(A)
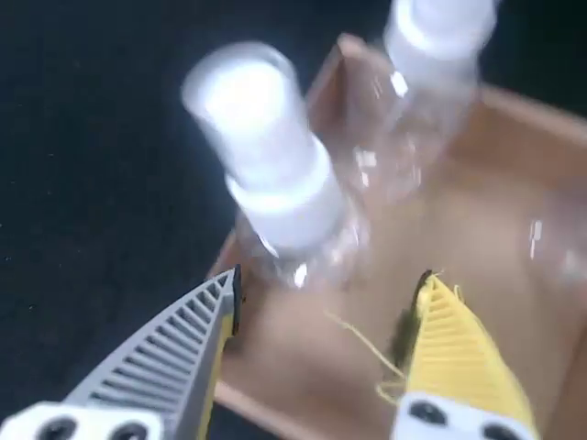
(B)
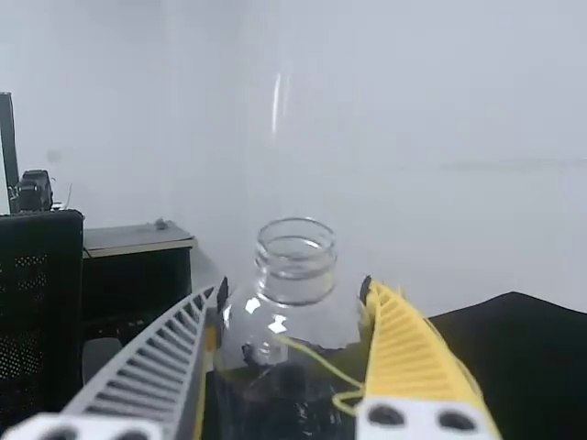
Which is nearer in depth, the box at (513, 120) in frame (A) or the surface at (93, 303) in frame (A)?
The box at (513, 120) in frame (A)

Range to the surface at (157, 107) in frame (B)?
1.416 m

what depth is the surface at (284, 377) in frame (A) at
0.195 m

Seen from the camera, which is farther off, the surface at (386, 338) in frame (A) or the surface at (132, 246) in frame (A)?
The surface at (132, 246) in frame (A)

